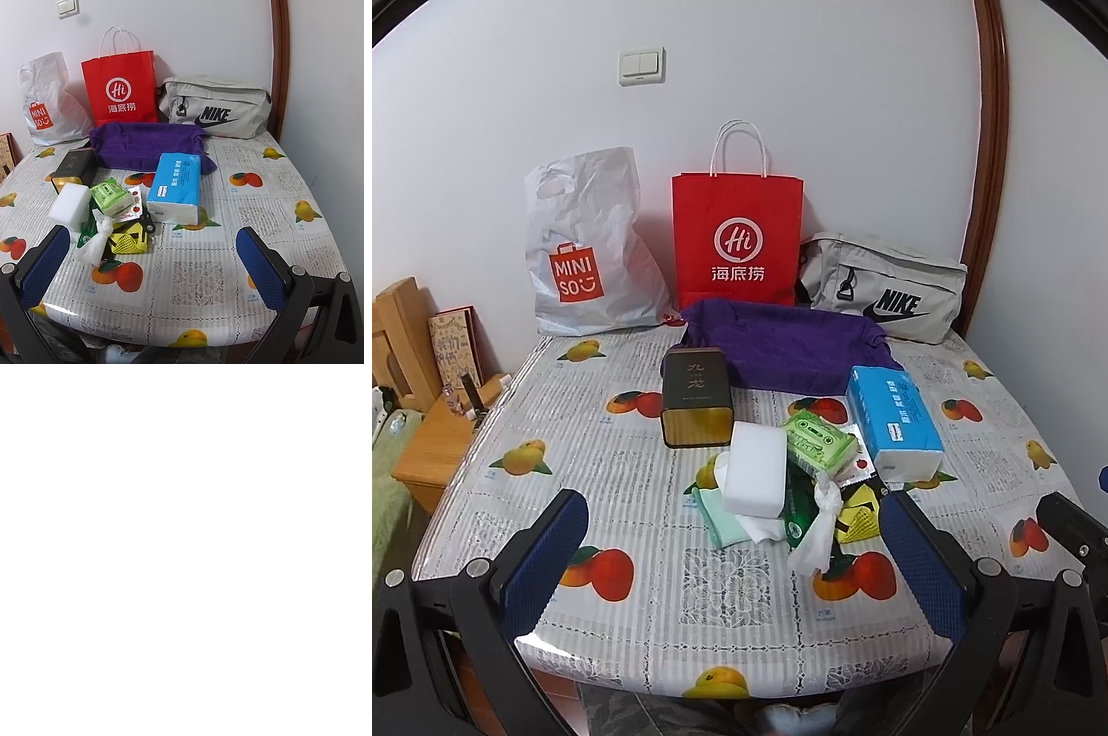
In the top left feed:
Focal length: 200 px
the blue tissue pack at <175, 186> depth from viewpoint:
34.7 centimetres.
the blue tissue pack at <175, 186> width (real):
8.7 centimetres.
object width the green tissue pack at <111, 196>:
5.6 centimetres.
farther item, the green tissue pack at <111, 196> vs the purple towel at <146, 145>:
The purple towel.
